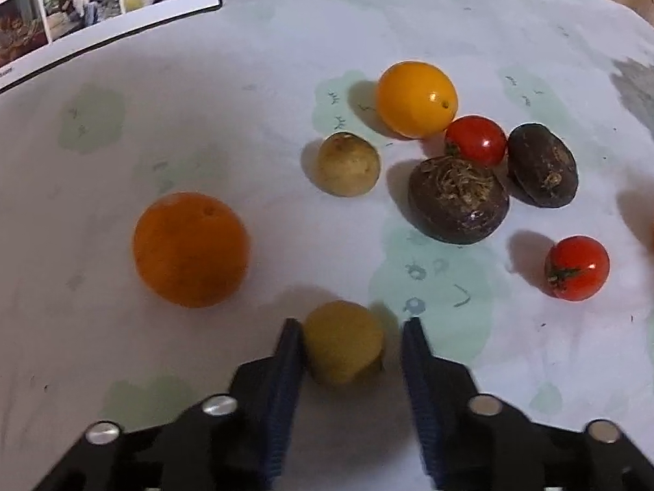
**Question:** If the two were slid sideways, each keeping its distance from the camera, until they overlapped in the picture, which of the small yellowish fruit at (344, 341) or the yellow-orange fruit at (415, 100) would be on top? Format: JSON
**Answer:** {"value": "the small yellowish fruit"}

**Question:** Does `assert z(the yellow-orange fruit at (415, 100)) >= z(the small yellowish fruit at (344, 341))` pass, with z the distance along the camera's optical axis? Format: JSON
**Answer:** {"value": "yes"}

